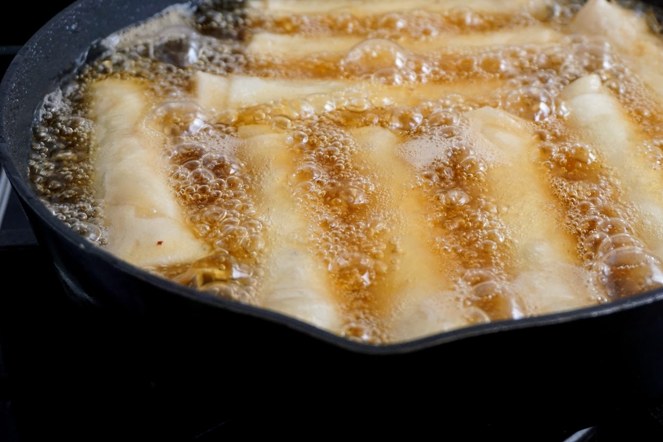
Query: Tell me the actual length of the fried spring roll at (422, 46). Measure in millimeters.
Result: 120
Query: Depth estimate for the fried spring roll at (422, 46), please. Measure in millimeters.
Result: 495
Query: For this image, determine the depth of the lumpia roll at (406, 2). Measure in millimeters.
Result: 518
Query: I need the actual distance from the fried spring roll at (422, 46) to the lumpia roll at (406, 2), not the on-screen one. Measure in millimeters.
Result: 31
